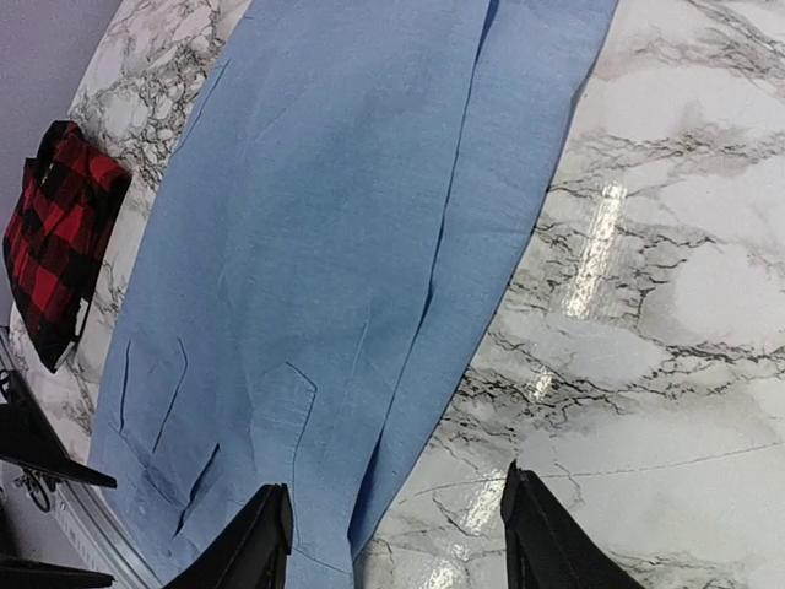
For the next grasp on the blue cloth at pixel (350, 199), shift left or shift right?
In this image, the blue cloth at pixel (350, 199) sits on the gripper's left.
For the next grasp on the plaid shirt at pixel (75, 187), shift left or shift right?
In this image, the plaid shirt at pixel (75, 187) sits on the gripper's left.
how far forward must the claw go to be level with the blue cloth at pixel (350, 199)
Looking down the gripper's axis, the fingertips are behind the blue cloth at pixel (350, 199) by 14.9 cm.
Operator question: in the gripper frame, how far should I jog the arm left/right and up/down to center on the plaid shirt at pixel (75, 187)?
To center the plaid shirt at pixel (75, 187) on the tool axis, the gripper moves 29.5 cm to the left and 3.6 cm up.
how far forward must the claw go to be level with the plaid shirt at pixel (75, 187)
The axial distance from the jaws to the plaid shirt at pixel (75, 187) is 27.5 cm.
